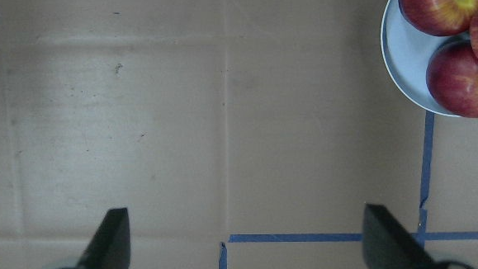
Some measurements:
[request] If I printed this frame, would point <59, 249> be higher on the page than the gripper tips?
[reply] no
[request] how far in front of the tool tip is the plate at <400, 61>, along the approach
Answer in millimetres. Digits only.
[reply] 270
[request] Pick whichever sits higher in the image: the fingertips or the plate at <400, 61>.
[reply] the plate at <400, 61>
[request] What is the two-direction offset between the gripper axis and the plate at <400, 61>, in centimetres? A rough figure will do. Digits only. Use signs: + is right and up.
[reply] (19, 5)
